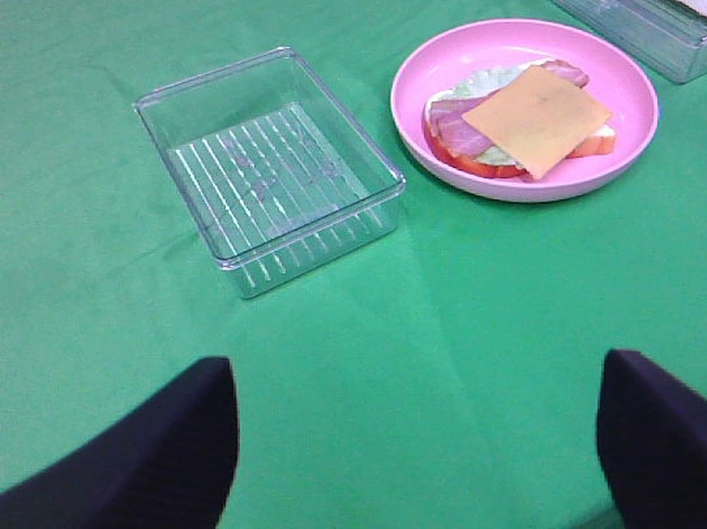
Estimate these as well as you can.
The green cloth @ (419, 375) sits 11.0 in from the gripper's fingertips.
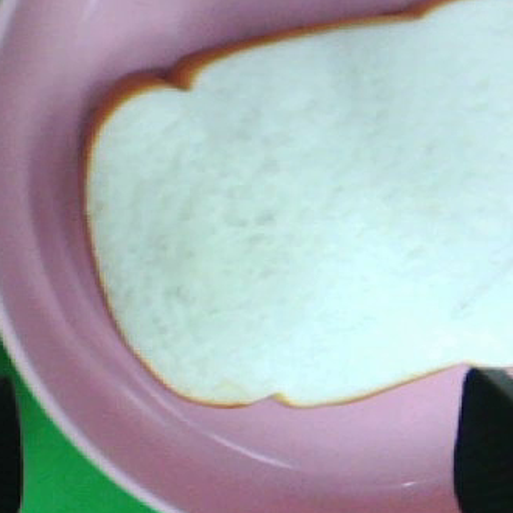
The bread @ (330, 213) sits 3.5 in from the gripper's fingertips.
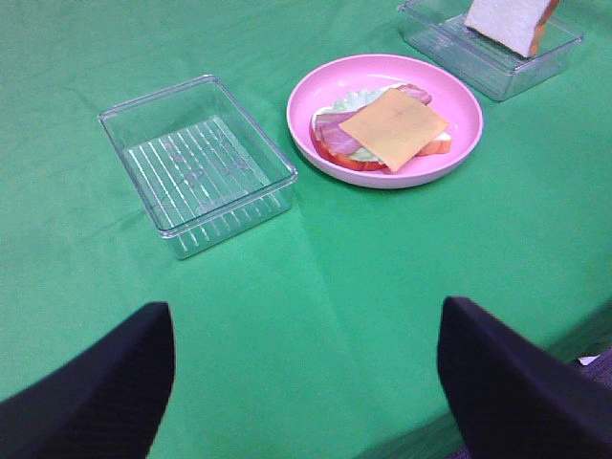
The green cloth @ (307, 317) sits 10.9 in from the gripper's fingertips.
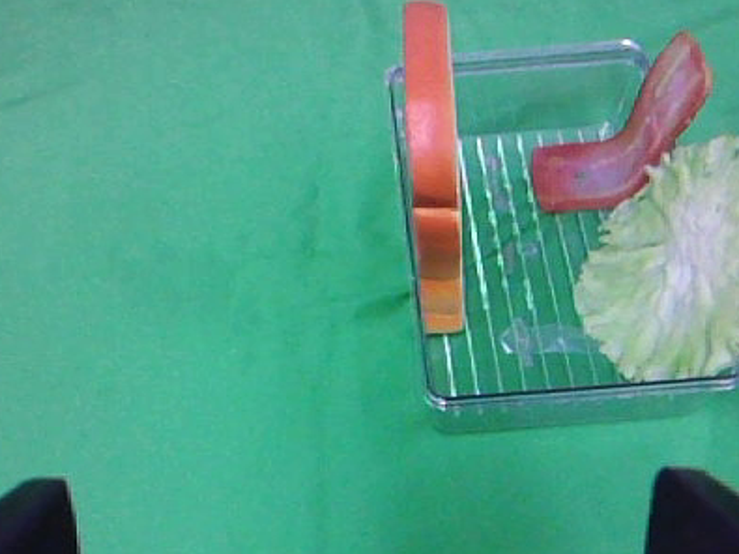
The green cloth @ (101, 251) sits 15.2 in from the gripper's fingertips.
